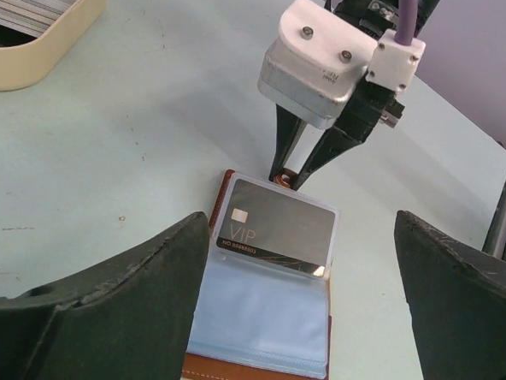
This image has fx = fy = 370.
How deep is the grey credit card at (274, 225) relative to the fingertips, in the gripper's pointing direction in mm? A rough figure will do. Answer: 71
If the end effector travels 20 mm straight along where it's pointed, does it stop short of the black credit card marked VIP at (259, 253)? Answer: Yes.
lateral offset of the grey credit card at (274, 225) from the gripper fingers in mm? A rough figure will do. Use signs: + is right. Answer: -22
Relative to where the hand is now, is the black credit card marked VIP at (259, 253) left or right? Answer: left
